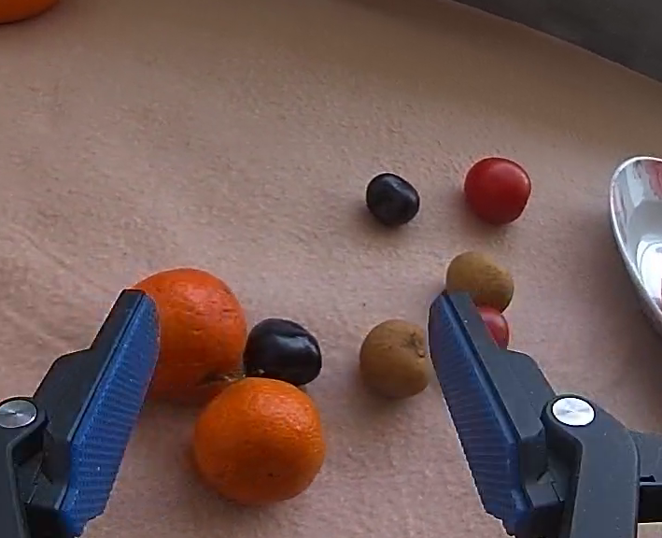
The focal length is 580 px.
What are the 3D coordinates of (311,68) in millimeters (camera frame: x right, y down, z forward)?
(-10, -109, 301)

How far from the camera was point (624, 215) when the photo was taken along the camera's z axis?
0.953 ft

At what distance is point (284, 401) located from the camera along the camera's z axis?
15.4 centimetres

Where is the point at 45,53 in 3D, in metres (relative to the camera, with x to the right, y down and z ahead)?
(-0.137, -0.098, 0.236)

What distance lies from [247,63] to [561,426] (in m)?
0.26

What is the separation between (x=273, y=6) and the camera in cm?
32.4

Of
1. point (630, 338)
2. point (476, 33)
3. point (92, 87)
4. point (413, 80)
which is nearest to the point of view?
point (92, 87)

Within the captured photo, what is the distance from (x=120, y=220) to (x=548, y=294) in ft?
0.63

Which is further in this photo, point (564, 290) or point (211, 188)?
point (564, 290)

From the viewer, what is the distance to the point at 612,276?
288mm

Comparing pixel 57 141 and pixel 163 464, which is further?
pixel 57 141

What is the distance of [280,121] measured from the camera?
268 mm

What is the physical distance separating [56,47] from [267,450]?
0.21 m

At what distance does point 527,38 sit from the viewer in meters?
0.41

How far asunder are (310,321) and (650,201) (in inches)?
9.56

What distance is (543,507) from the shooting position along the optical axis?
0.236ft

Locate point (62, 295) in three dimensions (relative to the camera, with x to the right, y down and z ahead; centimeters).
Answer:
(-8.8, 1.2, 17.5)

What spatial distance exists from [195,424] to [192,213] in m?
0.09

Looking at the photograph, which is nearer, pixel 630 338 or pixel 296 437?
pixel 296 437

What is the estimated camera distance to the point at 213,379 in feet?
0.53

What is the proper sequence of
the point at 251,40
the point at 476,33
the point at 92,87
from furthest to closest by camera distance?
the point at 476,33, the point at 251,40, the point at 92,87

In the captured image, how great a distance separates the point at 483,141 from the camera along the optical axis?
31.9cm

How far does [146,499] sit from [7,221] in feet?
0.35
